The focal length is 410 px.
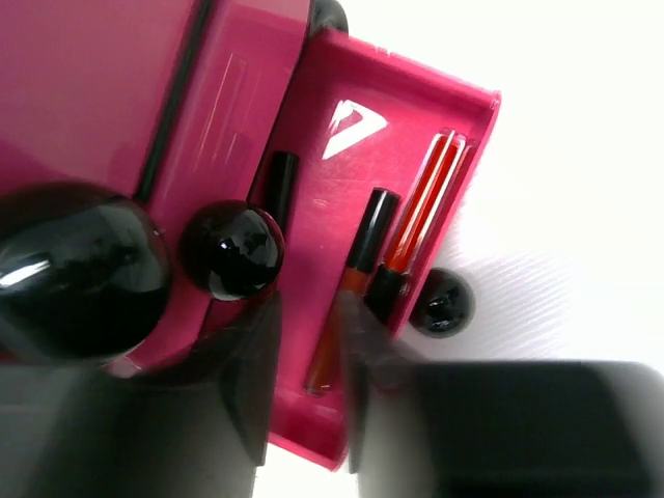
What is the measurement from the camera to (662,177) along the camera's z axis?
175 mm

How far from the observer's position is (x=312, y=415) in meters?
0.199

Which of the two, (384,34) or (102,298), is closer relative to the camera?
(102,298)

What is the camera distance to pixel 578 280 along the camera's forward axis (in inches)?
7.27

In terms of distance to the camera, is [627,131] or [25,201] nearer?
[25,201]

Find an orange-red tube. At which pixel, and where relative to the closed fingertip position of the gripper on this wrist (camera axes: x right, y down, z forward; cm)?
(420, 213), offset (4.7, -3.4, 2.9)

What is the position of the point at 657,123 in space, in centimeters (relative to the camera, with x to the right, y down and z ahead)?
(14.4, -5.6, 17.4)

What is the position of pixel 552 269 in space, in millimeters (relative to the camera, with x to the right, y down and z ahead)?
(106, 8, 187)

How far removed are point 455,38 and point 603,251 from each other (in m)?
0.119

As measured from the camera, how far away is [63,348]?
0.061m

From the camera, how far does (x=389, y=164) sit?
0.188m

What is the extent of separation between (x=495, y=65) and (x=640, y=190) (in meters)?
0.085

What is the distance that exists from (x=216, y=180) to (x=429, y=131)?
0.348ft

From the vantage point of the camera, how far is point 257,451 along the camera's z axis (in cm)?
10.1

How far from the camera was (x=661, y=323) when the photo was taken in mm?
178

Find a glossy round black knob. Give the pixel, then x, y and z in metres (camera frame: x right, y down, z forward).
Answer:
(233, 250), at (-0.025, -0.001, 0.112)

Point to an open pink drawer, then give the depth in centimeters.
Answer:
(457, 115), 17.0 centimeters

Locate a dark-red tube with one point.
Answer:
(352, 285)

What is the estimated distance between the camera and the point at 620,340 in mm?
182

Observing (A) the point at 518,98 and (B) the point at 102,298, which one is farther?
(A) the point at 518,98

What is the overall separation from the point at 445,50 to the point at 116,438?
20.5 centimetres
